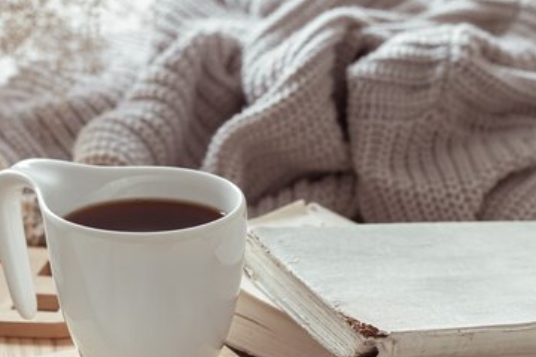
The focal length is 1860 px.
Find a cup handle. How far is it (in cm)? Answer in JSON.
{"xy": [12, 235], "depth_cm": 95.1}
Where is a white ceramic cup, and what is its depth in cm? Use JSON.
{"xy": [128, 275], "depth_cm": 89.7}
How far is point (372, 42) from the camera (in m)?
1.194
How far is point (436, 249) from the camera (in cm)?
101.3
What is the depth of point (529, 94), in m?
1.189
